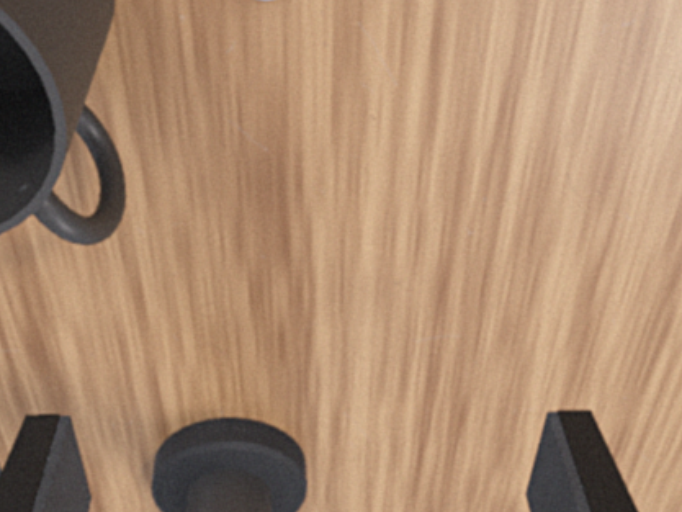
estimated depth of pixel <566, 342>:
44.2cm.
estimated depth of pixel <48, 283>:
39.1cm.
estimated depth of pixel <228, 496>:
44.2cm.
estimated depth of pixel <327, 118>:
34.9cm.
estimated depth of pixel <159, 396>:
44.5cm.
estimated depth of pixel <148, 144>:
34.9cm.
